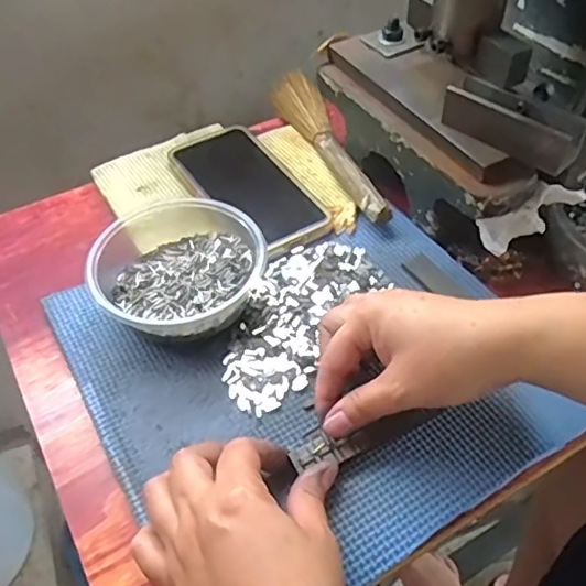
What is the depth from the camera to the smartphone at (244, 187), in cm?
50.4
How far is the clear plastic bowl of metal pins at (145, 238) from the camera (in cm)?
42.5
